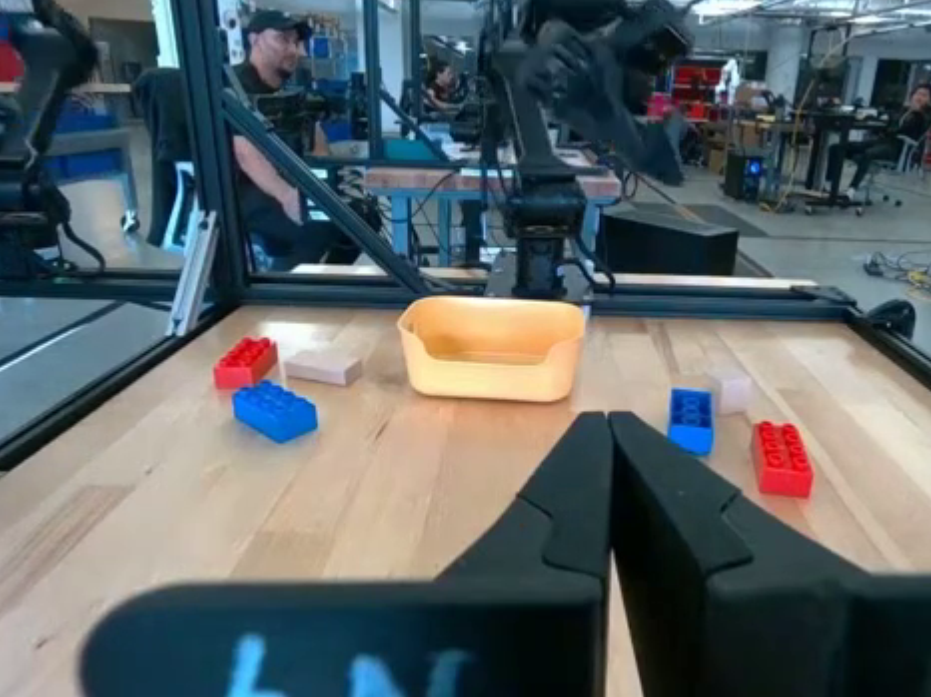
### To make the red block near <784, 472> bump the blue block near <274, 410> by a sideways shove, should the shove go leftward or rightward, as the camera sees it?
Leftward

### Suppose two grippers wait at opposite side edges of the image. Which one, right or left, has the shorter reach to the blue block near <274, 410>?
Left

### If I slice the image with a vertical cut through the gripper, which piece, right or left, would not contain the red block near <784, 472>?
Left

